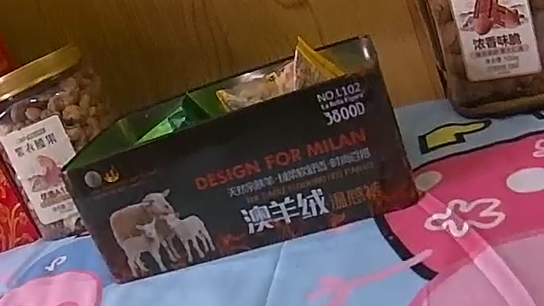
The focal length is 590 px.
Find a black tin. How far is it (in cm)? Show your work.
Position in the image: (244, 199)
Edge pixels: (77, 210), (395, 114)
Apparent size = sqrt((395 - 77)**2 + (210 - 114)**2) = 332 px
Real size ~ 19.8 cm
Distance = focal length * real size / apparent size = 590 * 19.8 / 332 = 35.2 cm
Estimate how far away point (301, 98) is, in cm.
30.8
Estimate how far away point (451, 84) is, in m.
0.435
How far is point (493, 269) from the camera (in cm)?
25.2
